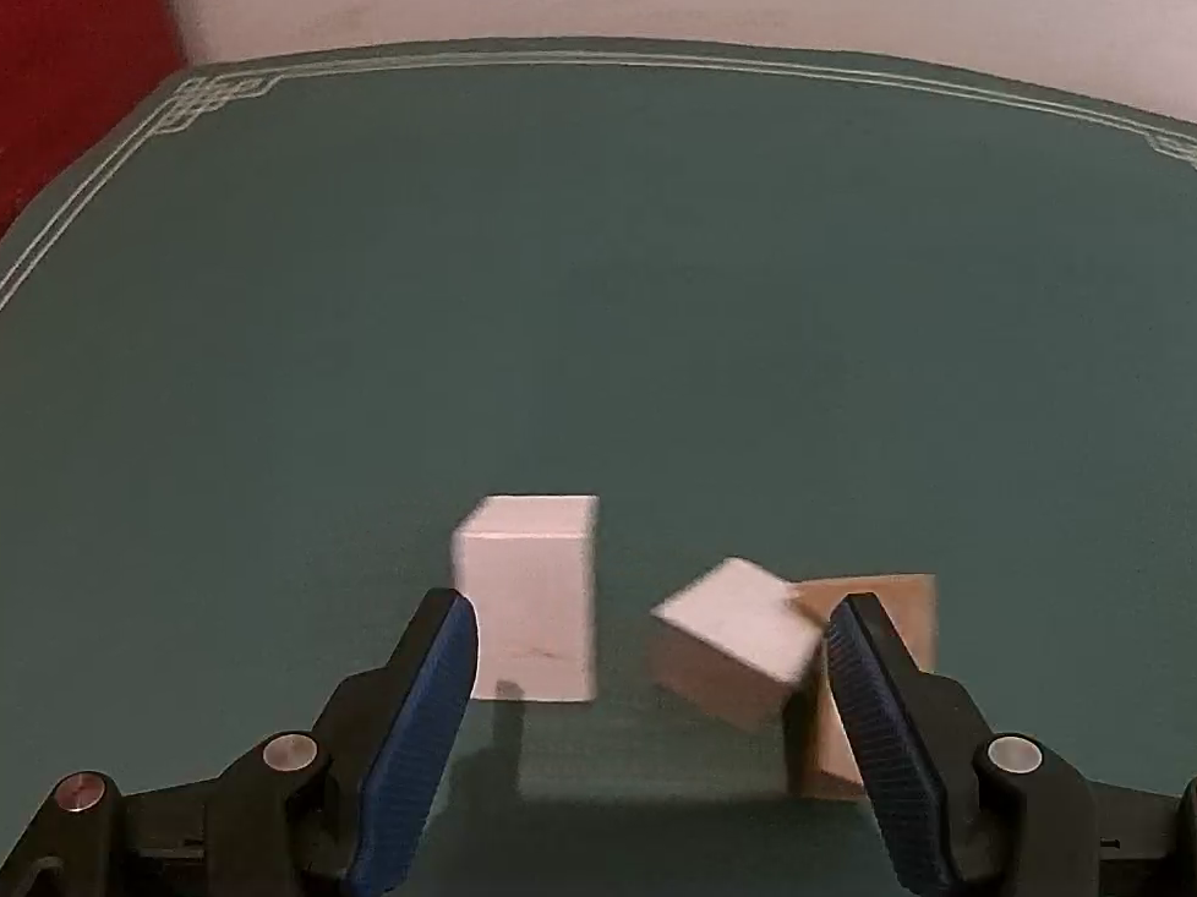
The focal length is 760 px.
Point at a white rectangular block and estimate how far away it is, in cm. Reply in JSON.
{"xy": [730, 641], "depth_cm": 14.0}
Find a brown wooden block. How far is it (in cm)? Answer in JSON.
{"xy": [825, 775], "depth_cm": 13.6}
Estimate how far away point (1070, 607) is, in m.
0.181
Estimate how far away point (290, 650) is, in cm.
17.2
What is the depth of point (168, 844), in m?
0.060
